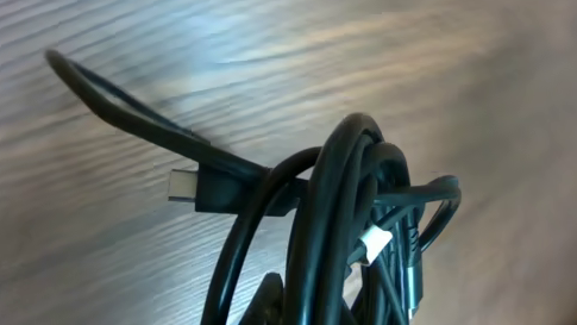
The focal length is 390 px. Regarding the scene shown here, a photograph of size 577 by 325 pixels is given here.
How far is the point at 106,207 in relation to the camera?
23.4cm

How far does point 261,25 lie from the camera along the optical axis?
9.55 inches

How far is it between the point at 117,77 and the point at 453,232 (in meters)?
0.277

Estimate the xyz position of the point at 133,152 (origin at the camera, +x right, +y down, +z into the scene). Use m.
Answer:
(-0.091, -0.006, 0.233)

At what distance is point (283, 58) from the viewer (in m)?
0.251

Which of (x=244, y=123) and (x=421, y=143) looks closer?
(x=244, y=123)

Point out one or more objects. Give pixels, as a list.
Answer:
- cables (330, 218)

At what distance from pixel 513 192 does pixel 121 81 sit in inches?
12.70

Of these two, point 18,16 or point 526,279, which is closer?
point 18,16

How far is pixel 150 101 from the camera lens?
9.08 inches

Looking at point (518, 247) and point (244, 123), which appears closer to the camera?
point (244, 123)

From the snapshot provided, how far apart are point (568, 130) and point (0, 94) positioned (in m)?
0.430

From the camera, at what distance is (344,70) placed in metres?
0.265

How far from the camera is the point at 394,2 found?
268mm

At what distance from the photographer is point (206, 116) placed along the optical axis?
0.242 meters

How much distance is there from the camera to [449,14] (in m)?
0.283

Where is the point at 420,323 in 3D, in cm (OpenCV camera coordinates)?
(11.3, 13.7, 32.4)

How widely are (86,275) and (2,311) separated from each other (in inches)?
1.80
